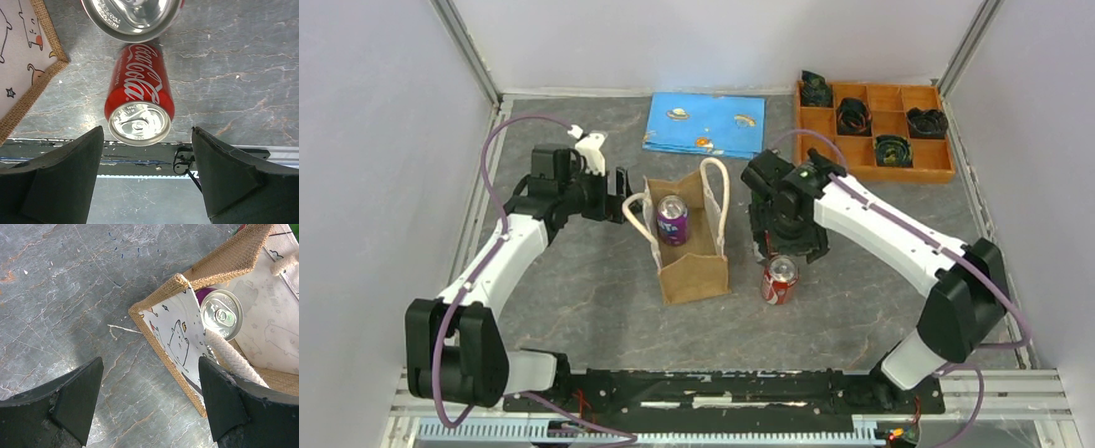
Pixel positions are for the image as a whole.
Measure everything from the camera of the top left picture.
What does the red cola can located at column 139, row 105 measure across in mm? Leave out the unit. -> 59
